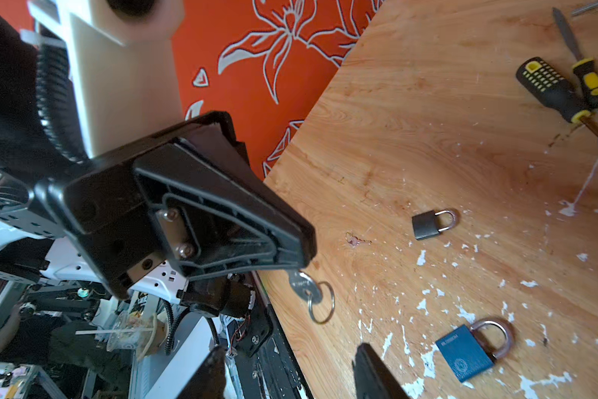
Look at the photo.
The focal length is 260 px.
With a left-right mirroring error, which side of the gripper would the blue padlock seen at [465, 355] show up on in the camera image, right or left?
left
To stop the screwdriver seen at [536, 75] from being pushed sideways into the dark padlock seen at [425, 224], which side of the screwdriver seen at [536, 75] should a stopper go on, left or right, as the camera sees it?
left
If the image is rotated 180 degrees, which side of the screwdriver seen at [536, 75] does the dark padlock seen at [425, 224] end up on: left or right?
right
